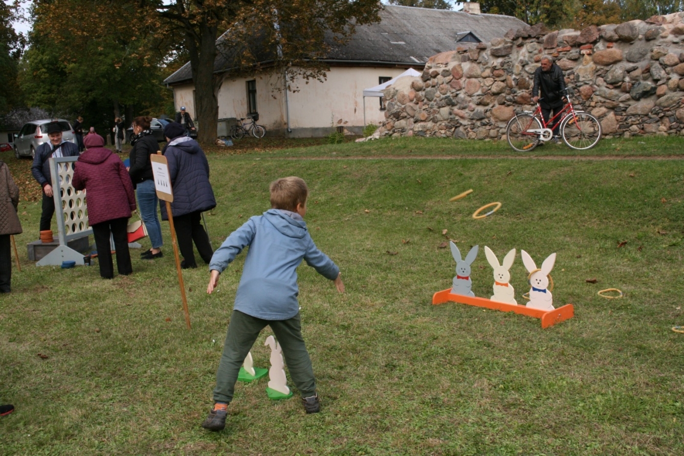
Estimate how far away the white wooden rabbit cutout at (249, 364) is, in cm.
459.0
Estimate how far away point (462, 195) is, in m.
10.312
